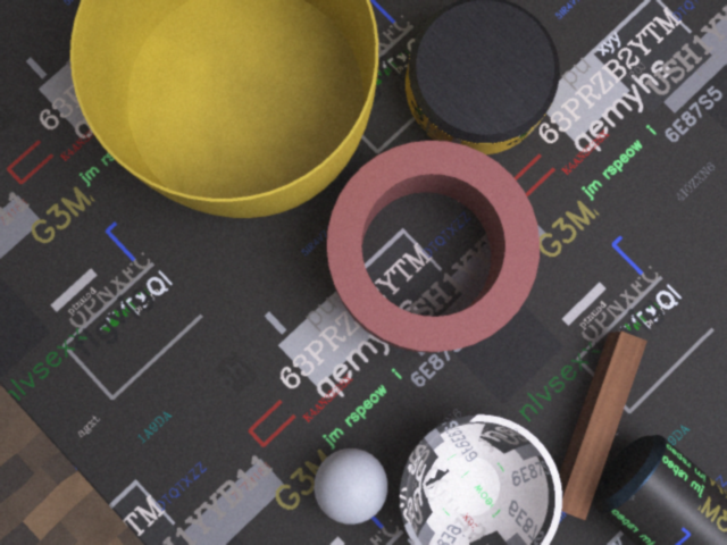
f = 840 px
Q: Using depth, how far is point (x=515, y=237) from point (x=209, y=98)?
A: 19.5cm.
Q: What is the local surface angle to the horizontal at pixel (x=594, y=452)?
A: 0°.
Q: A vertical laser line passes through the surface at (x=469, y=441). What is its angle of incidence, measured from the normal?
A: 53°.
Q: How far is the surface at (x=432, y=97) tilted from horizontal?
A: 1°.
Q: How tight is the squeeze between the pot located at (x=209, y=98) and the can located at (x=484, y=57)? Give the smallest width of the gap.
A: 2.1cm.
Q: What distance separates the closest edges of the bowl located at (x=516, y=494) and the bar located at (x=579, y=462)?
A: 0.9cm.
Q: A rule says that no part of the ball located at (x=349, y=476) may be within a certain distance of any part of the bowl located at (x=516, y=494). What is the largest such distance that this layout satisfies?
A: 1.0cm.
